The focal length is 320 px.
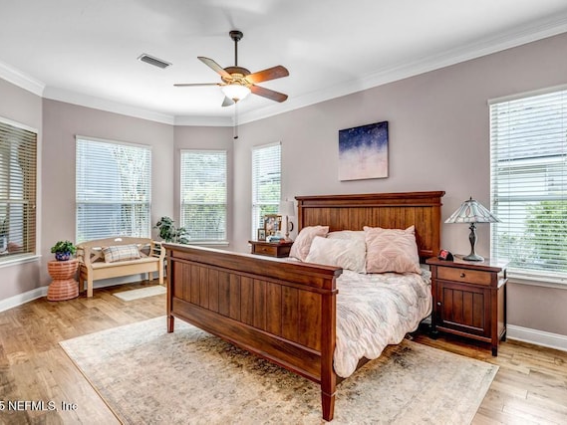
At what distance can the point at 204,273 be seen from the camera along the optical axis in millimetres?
2910

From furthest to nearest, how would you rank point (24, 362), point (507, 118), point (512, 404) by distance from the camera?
1. point (507, 118)
2. point (24, 362)
3. point (512, 404)

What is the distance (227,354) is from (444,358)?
1855 millimetres

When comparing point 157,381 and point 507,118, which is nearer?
point 157,381

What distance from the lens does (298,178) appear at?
4.98 m

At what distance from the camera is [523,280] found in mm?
3052

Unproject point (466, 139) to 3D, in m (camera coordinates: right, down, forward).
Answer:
(1.92, -0.76, 3.35)

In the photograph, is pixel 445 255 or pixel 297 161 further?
pixel 297 161

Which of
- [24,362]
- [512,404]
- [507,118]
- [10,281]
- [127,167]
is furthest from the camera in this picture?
[127,167]

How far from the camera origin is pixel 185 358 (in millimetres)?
2721

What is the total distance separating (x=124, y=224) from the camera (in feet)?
18.0

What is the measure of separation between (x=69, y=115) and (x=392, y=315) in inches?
207

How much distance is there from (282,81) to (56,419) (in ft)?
13.3

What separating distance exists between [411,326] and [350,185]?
208 centimetres

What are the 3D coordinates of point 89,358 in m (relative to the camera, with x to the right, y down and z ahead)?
(-1.64, 1.24, 2.72)

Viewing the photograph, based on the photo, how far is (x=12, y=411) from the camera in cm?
202

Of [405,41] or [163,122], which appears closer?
[405,41]

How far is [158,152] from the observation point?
5.88 m

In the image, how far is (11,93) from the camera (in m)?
4.12

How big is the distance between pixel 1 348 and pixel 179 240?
9.75 ft

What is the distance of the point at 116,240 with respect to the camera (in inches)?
205

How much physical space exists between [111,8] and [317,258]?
301cm

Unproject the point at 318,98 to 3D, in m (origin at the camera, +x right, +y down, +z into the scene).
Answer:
(0.51, -1.68, 4.68)
